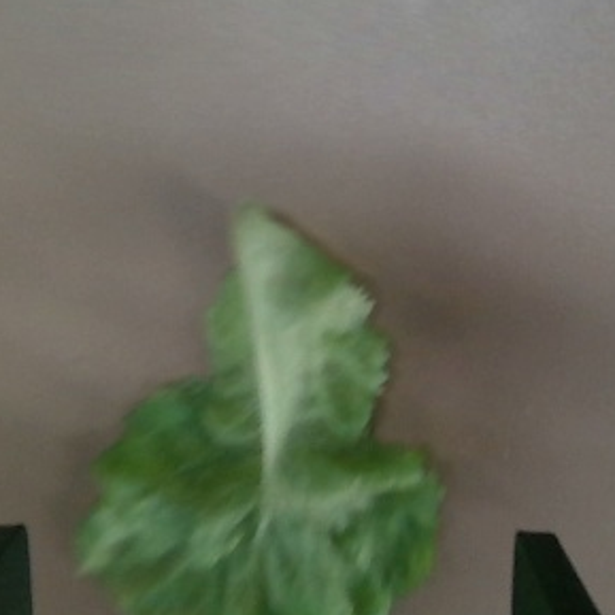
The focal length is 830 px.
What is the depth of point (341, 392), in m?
0.258
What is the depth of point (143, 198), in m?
0.269
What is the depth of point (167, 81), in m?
0.261
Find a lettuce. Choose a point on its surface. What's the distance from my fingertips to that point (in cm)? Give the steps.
Where the fingertips would meet: at (278, 550), depth ≈ 16.4 cm
Lettuce: at (264, 535), depth ≈ 26.6 cm
Ahead = object depth - fingertip depth = 26.6 - 16.4 = 10.2 cm
Right of the fingertips ≈ -1.1 cm
Down from the fingertips ≈ 3.2 cm
Total distance = sqrt(ahead^2 + right^2 + down^2) = sqrt(10.2^2 + (-1.1)^2 + 3.2^2) = 10.7 cm
